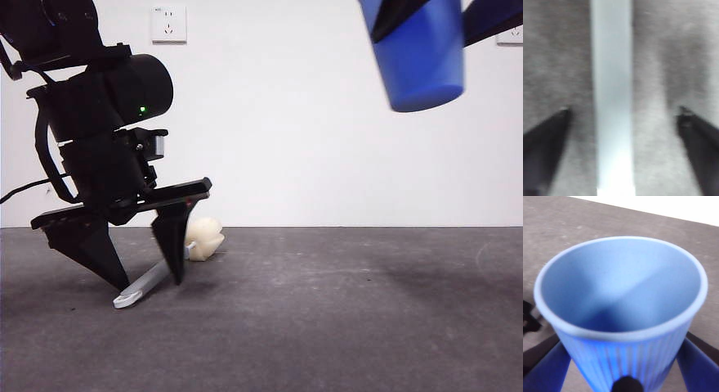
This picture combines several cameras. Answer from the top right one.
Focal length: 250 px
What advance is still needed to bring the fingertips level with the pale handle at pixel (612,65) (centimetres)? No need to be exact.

1 centimetre.

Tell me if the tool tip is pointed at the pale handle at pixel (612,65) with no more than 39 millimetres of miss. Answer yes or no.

Yes.

